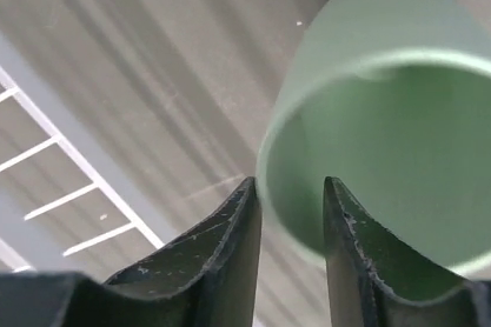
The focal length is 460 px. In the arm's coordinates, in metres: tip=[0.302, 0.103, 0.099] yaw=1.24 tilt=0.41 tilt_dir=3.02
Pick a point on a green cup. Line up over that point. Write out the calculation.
Green cup: pixel (402, 102)
Where the gripper would land: (292, 186)
Gap right in the picture ≈ 0.041 m
Gap up in the picture ≈ 0.003 m
Picture right, in the arm's axes = (cos(yaw), sin(yaw)) = (cos(1.24), sin(1.24)) = (0.325, 0.946)
Picture up, in the arm's axes = (-sin(yaw), cos(yaw)) = (-0.946, 0.325)
Move = gap right * picture right + gap up * picture up = 0.041 * (0.325, 0.946) + 0.003 * (-0.946, 0.325) = (0.010, 0.040) m
New position = tip + move = (0.302, 0.103) + (0.010, 0.040) = (0.312, 0.143) m
Distance to move = sqrt(0.010^2 + 0.040^2) = 0.041 m
Lined up already (within 0.02 m)? 0.041 >= 0.02, so no
